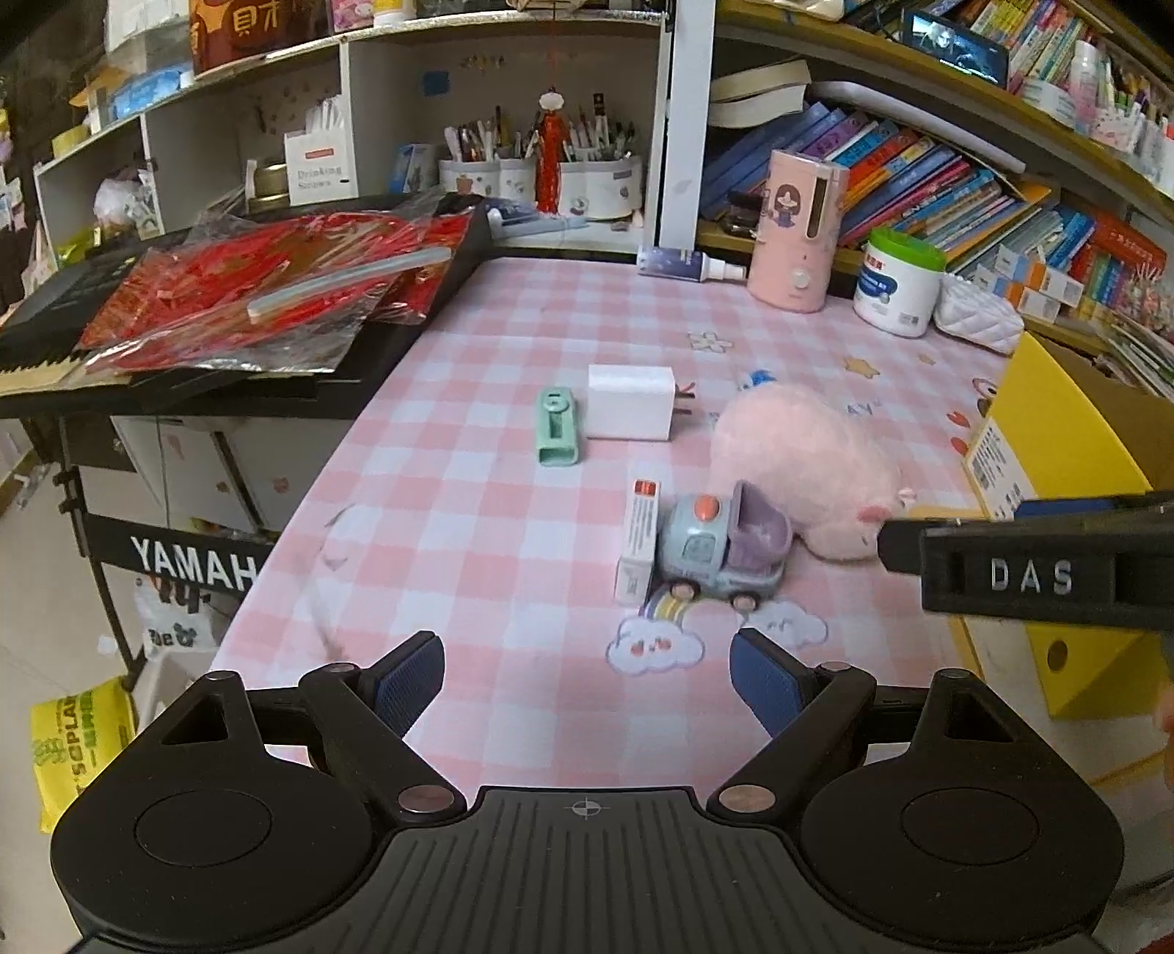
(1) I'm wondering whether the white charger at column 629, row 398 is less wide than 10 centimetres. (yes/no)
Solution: Yes
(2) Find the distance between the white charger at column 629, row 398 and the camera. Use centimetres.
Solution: 32.2 centimetres
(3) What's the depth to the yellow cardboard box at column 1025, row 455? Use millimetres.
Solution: 269 millimetres
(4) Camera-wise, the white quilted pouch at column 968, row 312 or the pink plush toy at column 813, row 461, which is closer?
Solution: The pink plush toy
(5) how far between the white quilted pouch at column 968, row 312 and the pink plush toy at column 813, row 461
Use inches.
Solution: 18.5 inches
